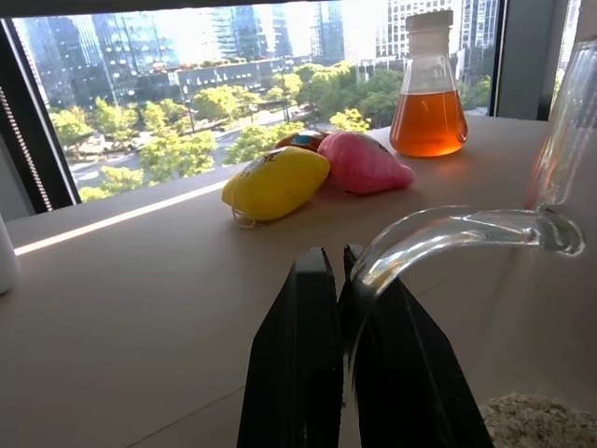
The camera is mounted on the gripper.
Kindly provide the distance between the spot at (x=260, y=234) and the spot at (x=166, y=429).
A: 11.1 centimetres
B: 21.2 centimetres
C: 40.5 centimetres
B
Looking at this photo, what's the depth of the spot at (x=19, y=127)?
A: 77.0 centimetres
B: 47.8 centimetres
A
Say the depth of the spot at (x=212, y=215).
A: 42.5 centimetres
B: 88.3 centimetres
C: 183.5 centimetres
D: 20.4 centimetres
A
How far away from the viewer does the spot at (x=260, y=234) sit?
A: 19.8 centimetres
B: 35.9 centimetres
B
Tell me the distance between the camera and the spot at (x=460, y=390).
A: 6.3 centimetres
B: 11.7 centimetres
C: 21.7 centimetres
A
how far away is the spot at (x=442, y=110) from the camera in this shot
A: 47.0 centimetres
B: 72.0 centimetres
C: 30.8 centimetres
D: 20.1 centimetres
A
